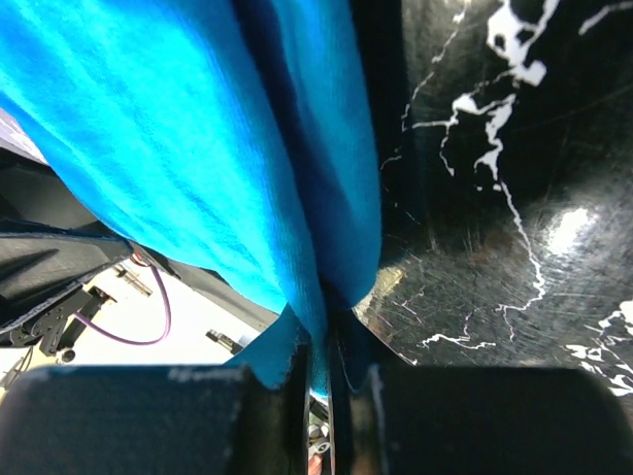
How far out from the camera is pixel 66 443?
31mm

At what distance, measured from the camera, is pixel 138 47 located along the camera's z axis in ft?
0.266

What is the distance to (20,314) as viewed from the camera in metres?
0.219

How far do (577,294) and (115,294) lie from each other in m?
1.611

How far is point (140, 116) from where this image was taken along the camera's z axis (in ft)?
0.347

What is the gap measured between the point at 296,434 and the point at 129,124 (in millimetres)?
97

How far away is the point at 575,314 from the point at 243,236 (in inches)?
3.42

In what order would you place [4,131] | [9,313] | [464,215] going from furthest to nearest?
[4,131], [9,313], [464,215]

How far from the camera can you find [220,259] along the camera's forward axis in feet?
0.516

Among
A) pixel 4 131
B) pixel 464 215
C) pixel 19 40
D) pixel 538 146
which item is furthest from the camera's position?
pixel 4 131

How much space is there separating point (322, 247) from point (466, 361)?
0.283 ft

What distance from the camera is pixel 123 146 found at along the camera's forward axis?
127mm

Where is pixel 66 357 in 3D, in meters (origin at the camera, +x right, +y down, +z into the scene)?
(-0.845, 0.405, 1.362)

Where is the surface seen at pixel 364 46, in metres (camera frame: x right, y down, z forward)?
(0.008, -0.031, 0.066)

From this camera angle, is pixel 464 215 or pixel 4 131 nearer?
pixel 464 215

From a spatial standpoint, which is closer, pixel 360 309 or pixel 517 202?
pixel 517 202

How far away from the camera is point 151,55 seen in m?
0.080

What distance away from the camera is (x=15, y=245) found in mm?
205

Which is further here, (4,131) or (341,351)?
(4,131)

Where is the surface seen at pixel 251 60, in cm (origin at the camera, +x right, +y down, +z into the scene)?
(-1.1, -3.1, 7.1)

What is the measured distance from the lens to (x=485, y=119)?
6.3 centimetres

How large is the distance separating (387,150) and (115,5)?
2.27 inches
